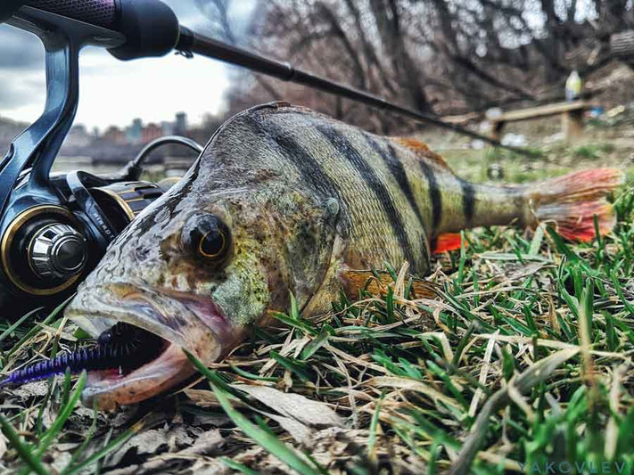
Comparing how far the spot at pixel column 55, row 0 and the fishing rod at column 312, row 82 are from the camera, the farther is the fishing rod at column 312, row 82.
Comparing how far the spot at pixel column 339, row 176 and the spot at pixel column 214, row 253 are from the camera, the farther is the spot at pixel column 339, row 176.
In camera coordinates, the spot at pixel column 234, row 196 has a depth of 48.6 centimeters.
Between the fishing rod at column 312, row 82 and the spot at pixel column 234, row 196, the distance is 37.6 centimeters.
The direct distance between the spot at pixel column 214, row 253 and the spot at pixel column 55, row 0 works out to 23.4 centimeters.
